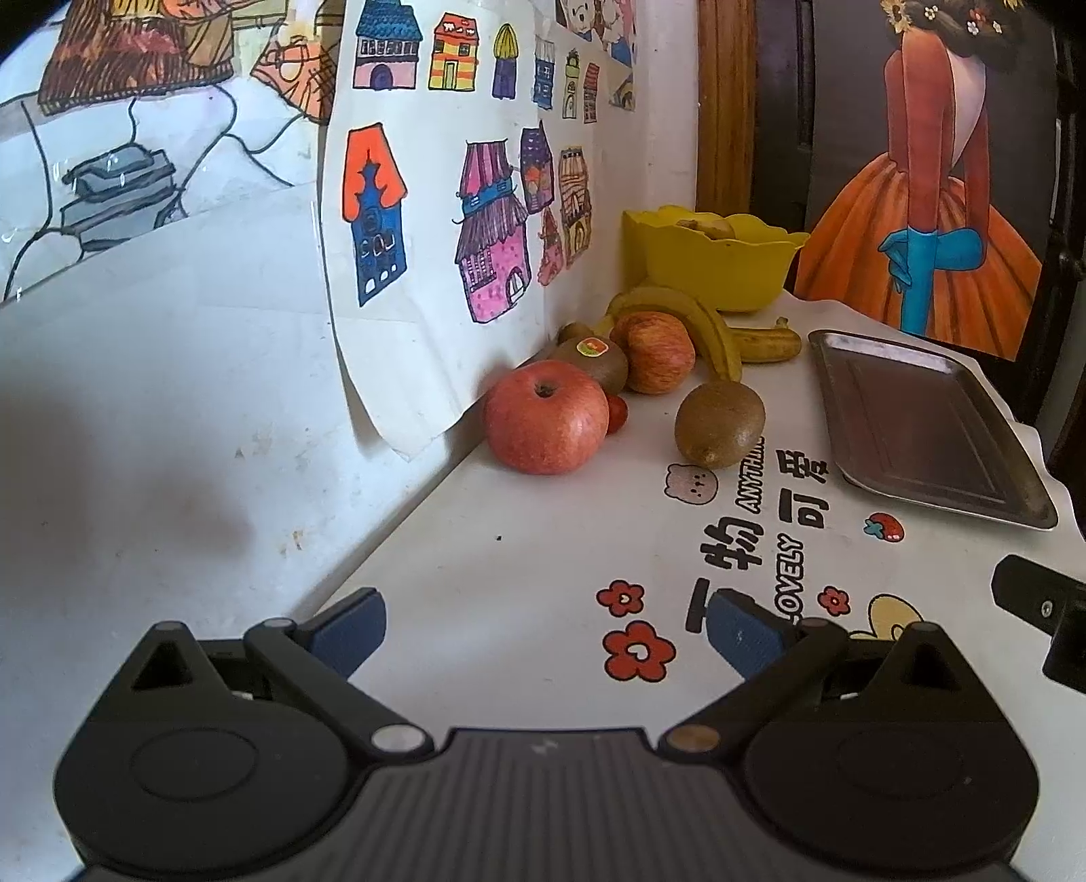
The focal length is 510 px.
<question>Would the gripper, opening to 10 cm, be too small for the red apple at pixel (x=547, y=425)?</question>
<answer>No</answer>
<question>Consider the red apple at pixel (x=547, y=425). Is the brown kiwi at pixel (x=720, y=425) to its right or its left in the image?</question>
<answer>right</answer>
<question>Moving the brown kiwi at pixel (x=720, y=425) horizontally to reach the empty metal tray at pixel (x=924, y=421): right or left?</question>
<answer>right</answer>
